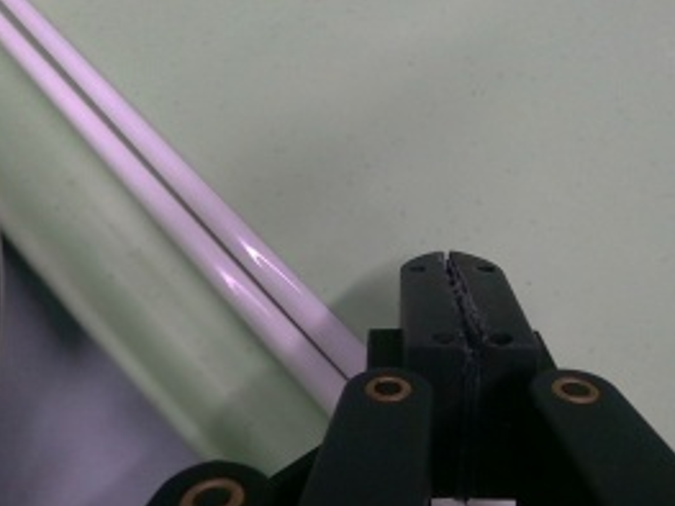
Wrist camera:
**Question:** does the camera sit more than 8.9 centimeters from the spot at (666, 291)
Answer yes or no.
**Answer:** Yes

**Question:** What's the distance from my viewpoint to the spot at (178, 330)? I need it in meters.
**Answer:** About 0.112 meters

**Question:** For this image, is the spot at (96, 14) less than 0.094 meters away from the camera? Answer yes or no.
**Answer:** No

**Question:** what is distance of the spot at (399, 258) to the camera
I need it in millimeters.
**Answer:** About 121 millimeters

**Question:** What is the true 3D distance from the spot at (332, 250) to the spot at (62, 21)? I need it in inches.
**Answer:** About 3.4 inches

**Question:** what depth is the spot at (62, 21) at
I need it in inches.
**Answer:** About 5.6 inches

